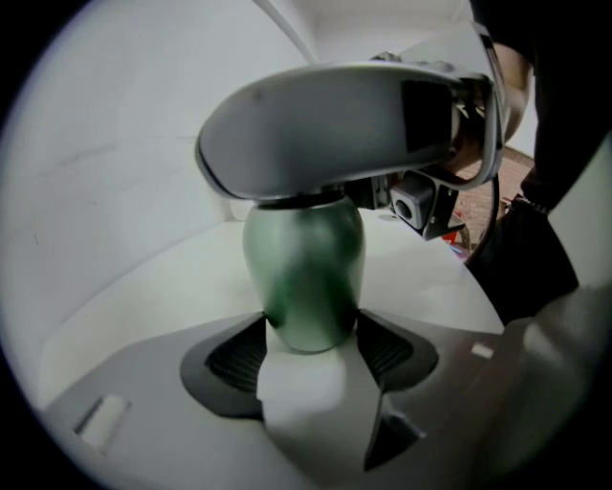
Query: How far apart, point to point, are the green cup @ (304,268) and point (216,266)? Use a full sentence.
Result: The green cup @ (304,268) and point (216,266) are 22.0cm apart.
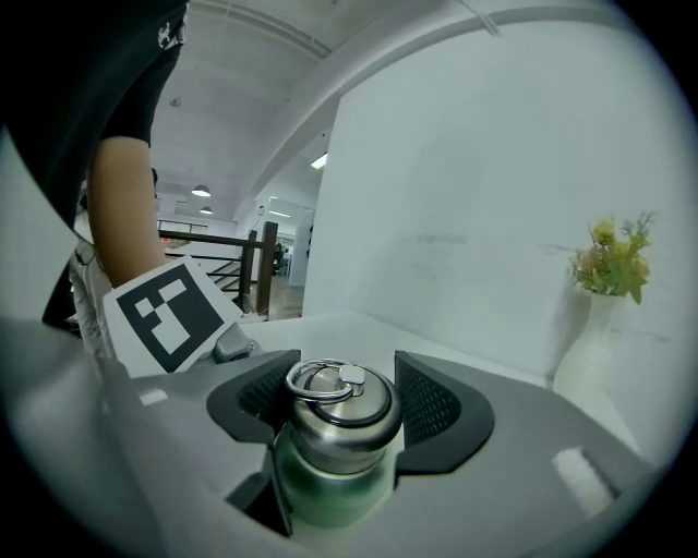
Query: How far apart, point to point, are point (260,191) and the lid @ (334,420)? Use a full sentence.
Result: Point (260,191) and the lid @ (334,420) are 379.0cm apart.
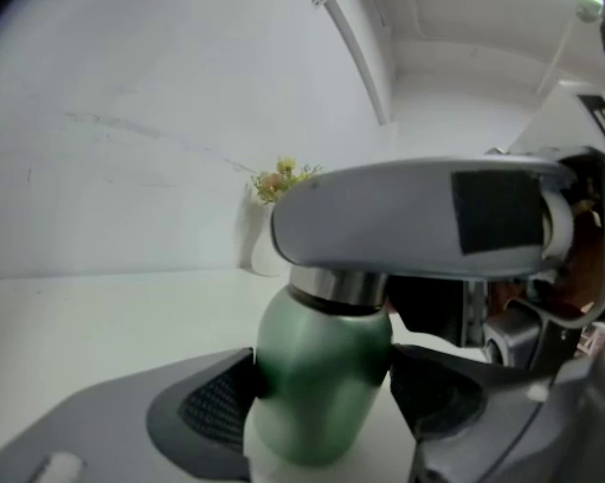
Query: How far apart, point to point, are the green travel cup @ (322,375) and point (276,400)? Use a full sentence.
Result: The green travel cup @ (322,375) and point (276,400) are 4.0cm apart.
